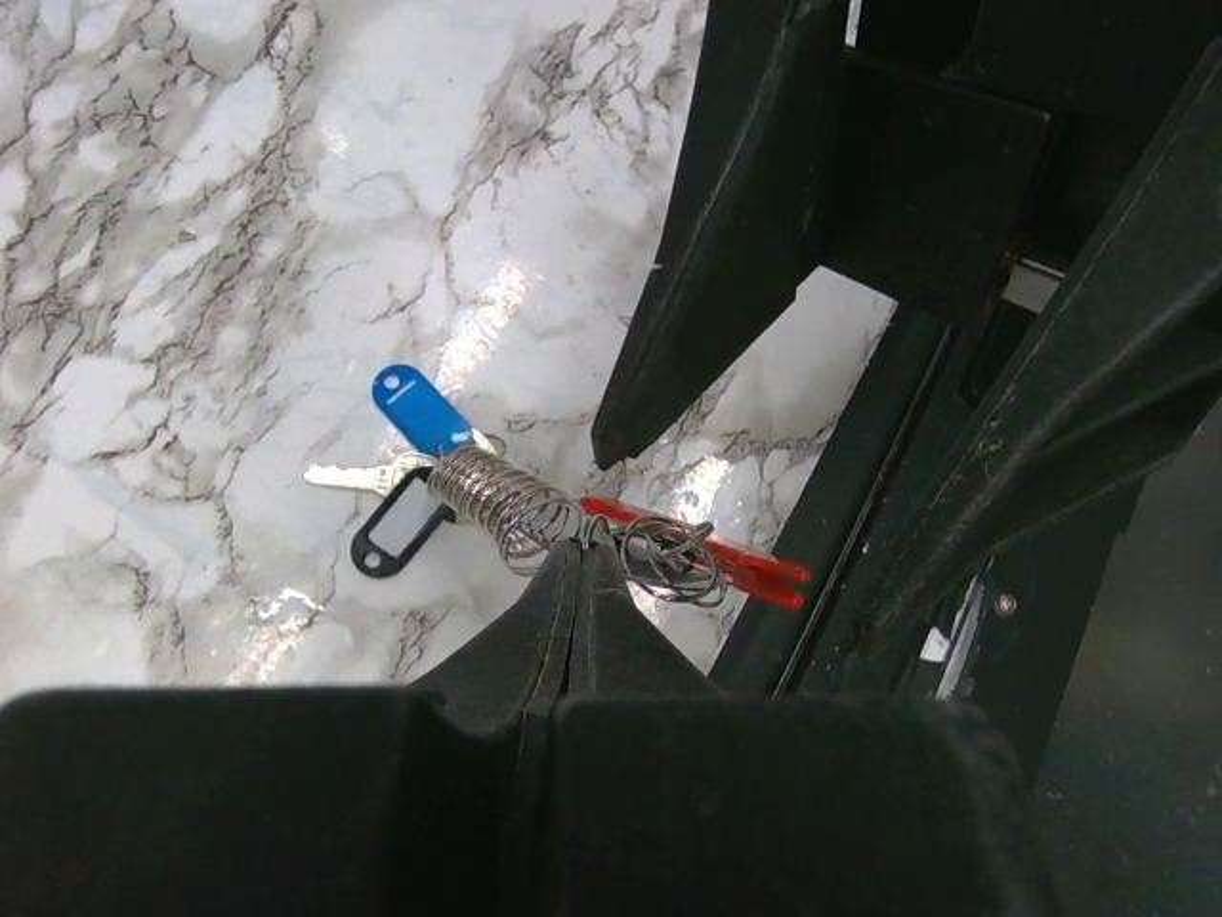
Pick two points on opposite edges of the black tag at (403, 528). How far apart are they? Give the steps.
Physical size ≈ 2.2 cm
Endpoints: (380, 504), (420, 545)
Size in the image = √((420 - 380)² + (545 - 504)²) = 57 px
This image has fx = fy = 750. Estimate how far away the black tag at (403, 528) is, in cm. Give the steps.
Depth = focal length · physical size / size in the image = 750 · 2.2 / 57 = 28.9 cm
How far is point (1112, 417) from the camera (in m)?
0.112
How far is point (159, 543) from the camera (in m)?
0.272
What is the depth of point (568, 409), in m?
0.321
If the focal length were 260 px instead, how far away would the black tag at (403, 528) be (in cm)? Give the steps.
Depth = focal length · physical size / size in the image = 260 · 2.2 / 57 = 10.0 cm
